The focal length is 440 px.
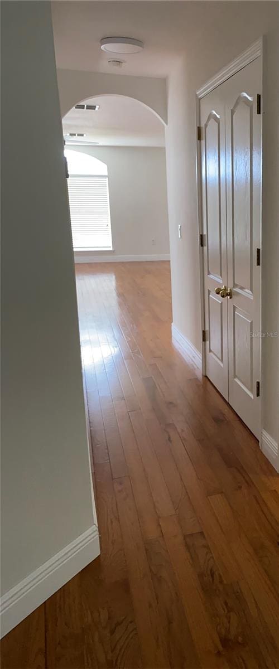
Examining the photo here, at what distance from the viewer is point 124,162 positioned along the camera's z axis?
1020 centimetres

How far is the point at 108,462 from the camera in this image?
252 centimetres

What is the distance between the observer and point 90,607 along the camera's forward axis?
1.61m

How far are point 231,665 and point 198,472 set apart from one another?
1028mm

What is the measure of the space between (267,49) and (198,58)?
3.63ft

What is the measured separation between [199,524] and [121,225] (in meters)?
9.25

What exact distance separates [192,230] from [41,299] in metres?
2.34

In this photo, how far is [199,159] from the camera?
3.17 meters

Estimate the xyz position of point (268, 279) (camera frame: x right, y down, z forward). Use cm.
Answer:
(66, -28, 227)

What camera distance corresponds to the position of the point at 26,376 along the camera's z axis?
149 cm

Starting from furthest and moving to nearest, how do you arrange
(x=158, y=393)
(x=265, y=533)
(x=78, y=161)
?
1. (x=78, y=161)
2. (x=158, y=393)
3. (x=265, y=533)

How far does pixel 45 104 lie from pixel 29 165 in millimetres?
201

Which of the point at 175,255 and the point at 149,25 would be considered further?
the point at 175,255

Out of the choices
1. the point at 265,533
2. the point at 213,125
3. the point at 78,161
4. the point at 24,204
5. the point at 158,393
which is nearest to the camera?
the point at 24,204

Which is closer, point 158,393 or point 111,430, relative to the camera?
point 111,430

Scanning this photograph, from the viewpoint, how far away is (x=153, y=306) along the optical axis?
6.18 meters

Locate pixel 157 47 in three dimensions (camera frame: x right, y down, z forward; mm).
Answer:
(128, -2019, 3123)

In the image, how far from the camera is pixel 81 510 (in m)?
1.75

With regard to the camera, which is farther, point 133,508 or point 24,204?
point 133,508

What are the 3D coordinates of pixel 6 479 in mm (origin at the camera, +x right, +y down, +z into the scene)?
(-443, 486, 1485)

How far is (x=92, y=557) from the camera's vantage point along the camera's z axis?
183 centimetres

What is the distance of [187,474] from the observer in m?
2.36

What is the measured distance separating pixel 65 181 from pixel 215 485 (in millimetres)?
1631
